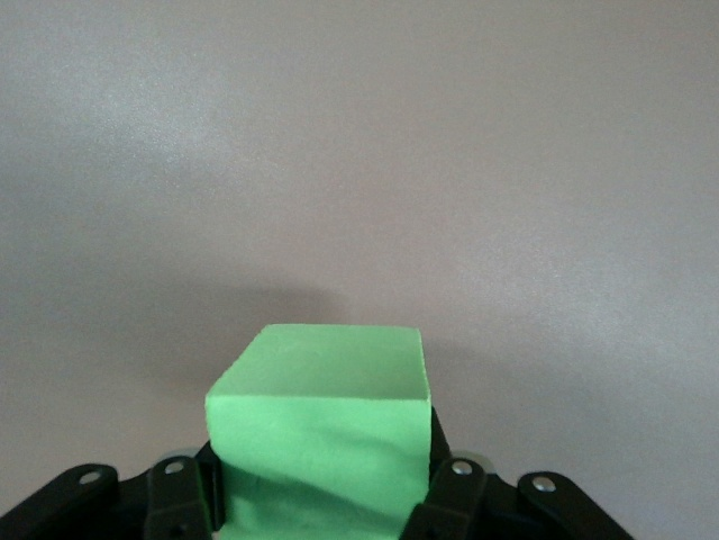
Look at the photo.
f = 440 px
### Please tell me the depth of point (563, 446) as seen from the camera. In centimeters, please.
About 25.2 cm

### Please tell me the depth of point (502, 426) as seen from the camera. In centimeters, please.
About 24.9 cm

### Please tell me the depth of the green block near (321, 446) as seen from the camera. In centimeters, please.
About 11.6 cm

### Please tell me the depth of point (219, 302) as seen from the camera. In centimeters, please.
About 23.7 cm

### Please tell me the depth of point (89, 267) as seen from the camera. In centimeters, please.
About 23.2 cm

